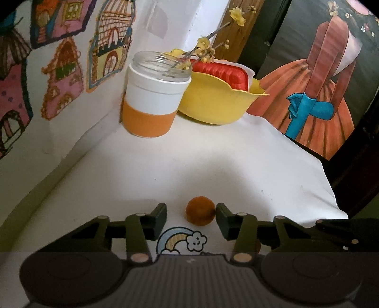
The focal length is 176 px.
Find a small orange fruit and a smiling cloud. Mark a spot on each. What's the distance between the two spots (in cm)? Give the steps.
Small orange fruit: at (200, 210), depth ≈ 16.4 cm
Smiling cloud: at (196, 241), depth ≈ 16.2 cm
Offset across the image ≈ 3.2 cm
Depth offset = 16.4 − 16.2 = 0.2 cm
Total distance = √(offset across the image² + depth offset²) = √(3.2² + 0.2²) = 3.2 cm
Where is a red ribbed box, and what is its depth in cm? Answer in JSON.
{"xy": [220, 73], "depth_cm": 27.3}
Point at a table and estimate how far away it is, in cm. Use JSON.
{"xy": [237, 151], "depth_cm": 30.0}
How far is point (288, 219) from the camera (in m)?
0.090
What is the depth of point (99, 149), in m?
0.198
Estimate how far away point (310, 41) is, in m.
0.429
